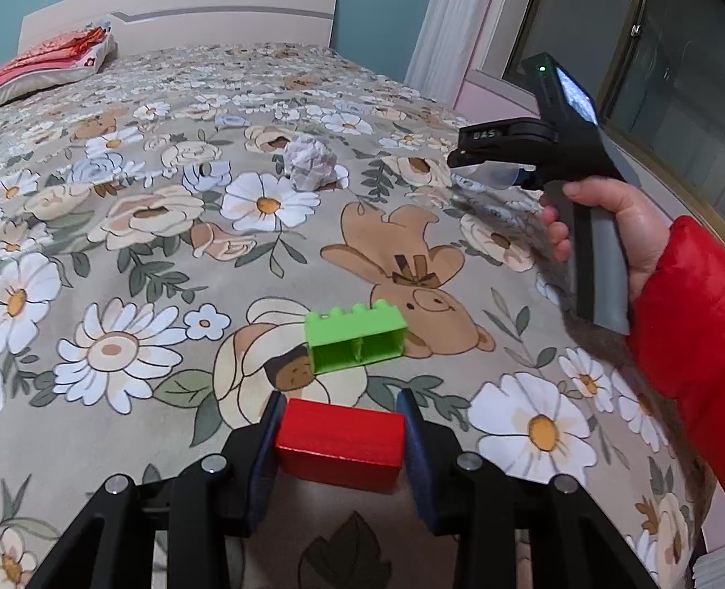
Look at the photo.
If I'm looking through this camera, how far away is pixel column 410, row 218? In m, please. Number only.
0.269

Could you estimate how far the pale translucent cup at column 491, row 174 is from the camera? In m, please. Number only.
0.297

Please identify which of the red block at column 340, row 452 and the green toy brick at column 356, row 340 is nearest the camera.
red block

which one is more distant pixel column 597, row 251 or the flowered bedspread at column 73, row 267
pixel column 597, row 251

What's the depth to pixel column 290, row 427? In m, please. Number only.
0.093

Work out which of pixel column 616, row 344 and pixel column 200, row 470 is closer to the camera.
pixel column 200, row 470

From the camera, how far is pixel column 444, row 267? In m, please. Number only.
0.231

